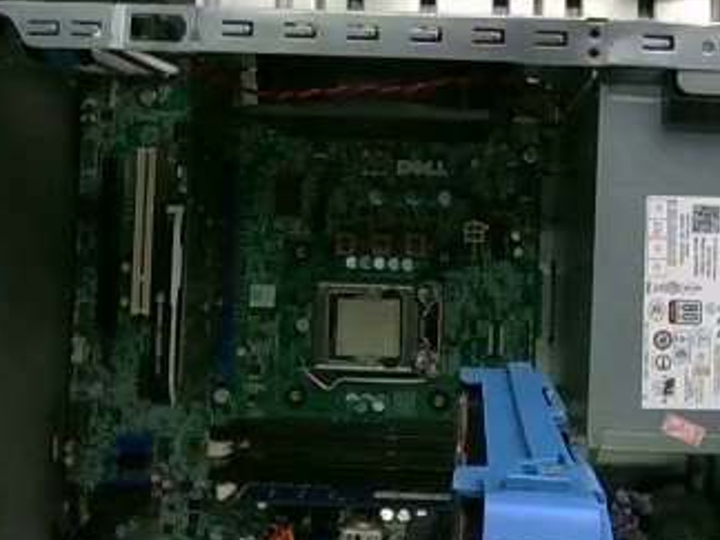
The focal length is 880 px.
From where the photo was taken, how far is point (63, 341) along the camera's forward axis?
480mm

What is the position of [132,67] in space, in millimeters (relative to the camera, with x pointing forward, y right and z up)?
(447, -112, 101)

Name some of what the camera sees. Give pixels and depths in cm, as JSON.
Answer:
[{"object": "disk", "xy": [536, 518], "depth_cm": 12.7}]

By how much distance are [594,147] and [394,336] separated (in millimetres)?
178

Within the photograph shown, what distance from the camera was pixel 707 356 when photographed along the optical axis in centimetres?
30.9

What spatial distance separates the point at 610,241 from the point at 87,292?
28.8 cm

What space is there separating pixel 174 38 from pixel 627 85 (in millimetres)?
162

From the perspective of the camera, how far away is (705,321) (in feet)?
1.012

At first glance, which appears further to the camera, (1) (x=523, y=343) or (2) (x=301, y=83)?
(1) (x=523, y=343)

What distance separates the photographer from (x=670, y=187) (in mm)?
308

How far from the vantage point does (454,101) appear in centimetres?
31.4

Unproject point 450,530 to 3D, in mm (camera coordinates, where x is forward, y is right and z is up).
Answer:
(145, 15, -42)

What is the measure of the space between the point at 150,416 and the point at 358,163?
0.171 metres

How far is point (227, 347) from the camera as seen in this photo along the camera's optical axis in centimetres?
47.1

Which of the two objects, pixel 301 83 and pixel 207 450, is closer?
pixel 301 83

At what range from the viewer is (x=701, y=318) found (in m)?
0.309

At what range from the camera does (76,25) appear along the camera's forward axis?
31.5 cm
